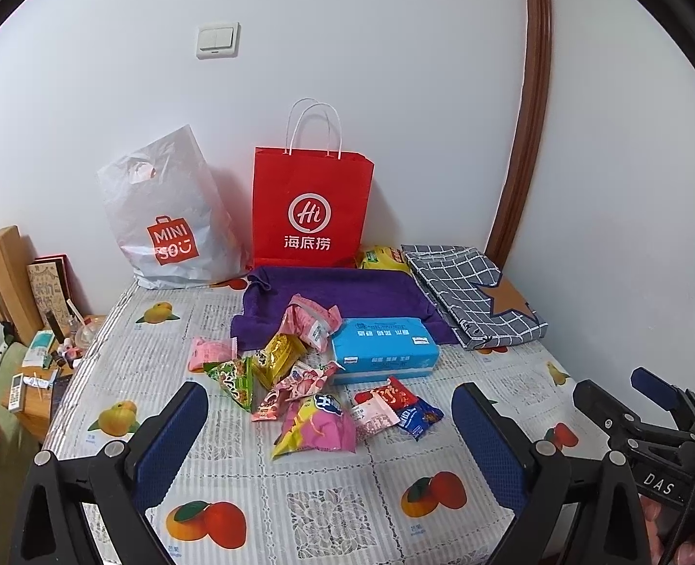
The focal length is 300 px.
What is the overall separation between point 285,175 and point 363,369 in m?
0.377

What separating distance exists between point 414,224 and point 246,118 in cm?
49.2

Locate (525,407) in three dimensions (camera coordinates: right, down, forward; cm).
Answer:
(28.8, 19.3, 38.4)

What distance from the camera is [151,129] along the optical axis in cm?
48.8

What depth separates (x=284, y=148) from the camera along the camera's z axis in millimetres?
596

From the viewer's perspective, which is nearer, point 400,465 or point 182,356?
point 400,465

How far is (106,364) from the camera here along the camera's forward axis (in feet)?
1.101

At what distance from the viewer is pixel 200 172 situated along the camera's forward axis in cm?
46.5

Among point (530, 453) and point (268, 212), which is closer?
point (530, 453)

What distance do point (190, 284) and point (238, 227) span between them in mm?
186

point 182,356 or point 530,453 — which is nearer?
point 530,453

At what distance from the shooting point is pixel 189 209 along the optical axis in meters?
0.469

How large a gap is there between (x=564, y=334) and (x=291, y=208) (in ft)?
2.359

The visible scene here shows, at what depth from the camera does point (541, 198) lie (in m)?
0.672

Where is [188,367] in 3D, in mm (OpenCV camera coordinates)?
(-231, 121, 377)

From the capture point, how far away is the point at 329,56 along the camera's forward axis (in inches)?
19.89

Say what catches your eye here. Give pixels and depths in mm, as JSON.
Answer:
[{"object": "green triangular packet", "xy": [234, 379], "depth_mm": 329}, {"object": "table", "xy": [336, 511], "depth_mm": 236}, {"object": "red paper bag", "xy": [311, 205], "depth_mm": 576}, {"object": "pink pouch", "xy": [311, 322], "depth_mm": 385}, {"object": "purple towel", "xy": [336, 292], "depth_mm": 614}, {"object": "red packet", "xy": [388, 394], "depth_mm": 367}]

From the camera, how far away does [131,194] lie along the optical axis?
413 millimetres
